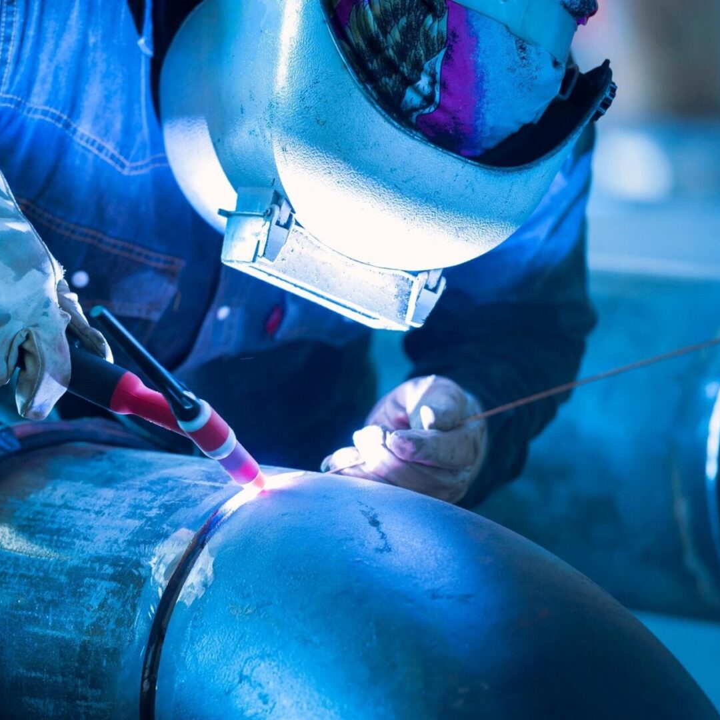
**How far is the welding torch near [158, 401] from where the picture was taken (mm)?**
Somewhere near 1090 millimeters.

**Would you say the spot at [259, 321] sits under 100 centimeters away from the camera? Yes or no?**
No.

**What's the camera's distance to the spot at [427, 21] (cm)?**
Somewhere near 105.9 centimeters.

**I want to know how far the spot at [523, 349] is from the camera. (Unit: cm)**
154.7 centimeters, roughly.

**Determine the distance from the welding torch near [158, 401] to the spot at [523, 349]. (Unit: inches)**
Straight line: 23.3 inches.

